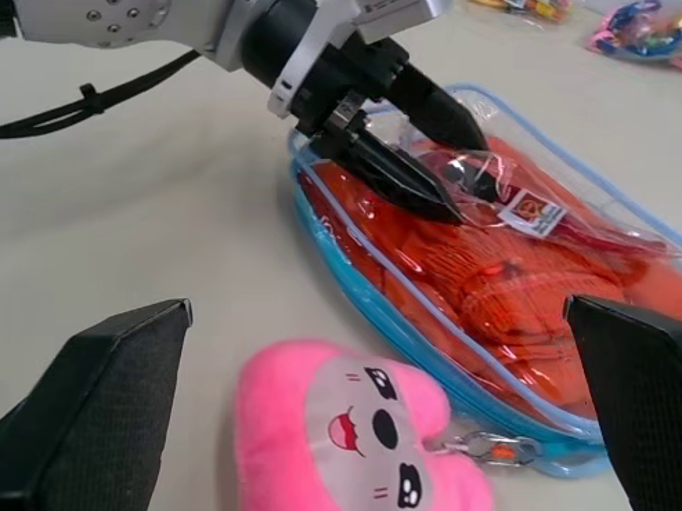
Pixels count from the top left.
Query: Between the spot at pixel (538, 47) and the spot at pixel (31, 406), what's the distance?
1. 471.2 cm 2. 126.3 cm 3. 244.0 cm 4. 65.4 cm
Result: 4.
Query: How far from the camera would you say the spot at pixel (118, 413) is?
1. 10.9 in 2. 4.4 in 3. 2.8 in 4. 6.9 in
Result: 3.
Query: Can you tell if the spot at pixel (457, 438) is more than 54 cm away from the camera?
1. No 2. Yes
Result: 1.
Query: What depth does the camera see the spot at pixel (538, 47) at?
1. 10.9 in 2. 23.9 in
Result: 2.
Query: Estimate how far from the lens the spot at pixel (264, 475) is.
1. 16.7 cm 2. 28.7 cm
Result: 1.
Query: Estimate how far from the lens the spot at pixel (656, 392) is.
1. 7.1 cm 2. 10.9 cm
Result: 1.
